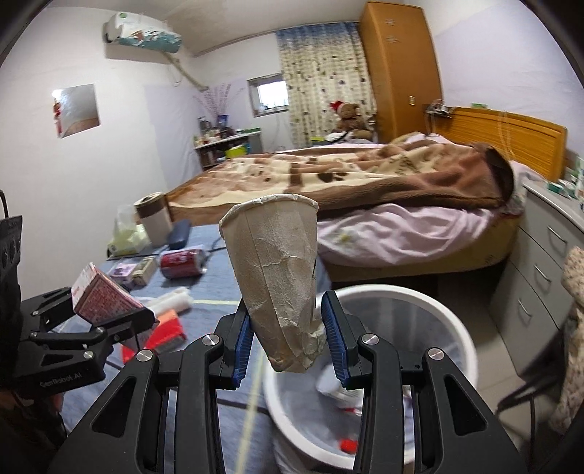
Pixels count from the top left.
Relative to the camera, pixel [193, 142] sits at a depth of 2.3m.
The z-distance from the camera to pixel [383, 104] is 1.8m.
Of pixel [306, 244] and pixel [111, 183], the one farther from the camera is pixel [111, 183].
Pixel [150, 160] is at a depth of 1.7m.
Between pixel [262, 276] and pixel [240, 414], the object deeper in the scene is pixel [240, 414].
